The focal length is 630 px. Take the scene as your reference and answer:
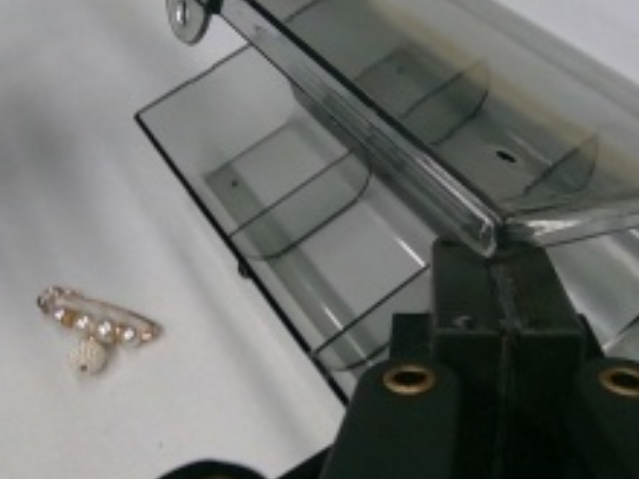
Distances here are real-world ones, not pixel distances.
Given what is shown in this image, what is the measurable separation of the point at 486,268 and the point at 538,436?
0.077 ft

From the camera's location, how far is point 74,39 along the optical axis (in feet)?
1.256

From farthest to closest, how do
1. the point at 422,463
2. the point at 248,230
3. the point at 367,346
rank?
1. the point at 248,230
2. the point at 367,346
3. the point at 422,463

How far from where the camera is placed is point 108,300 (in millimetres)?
264

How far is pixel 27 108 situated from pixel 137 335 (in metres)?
0.174

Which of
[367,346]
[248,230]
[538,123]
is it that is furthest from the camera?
[248,230]

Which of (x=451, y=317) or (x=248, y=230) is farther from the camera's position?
(x=248, y=230)

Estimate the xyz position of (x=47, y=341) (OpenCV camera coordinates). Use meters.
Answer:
(-0.103, 0.039, 0.262)

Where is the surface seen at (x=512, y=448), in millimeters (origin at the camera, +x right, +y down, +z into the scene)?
(23, 25, 72)

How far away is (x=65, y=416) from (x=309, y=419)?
0.299ft

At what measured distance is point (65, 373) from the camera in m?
0.251

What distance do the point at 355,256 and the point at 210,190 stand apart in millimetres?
79

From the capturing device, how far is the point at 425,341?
8.1 centimetres

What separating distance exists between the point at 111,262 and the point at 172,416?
79 mm

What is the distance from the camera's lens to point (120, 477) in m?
0.219

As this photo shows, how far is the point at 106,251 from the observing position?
27.9 centimetres

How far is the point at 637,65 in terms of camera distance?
249mm

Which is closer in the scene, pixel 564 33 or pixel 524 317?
pixel 524 317

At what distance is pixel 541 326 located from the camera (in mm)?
69

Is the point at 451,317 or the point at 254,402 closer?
the point at 451,317

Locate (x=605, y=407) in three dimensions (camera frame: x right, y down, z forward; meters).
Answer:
(0.029, 0.017, 0.060)

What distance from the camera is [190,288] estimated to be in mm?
254

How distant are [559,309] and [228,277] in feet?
0.626
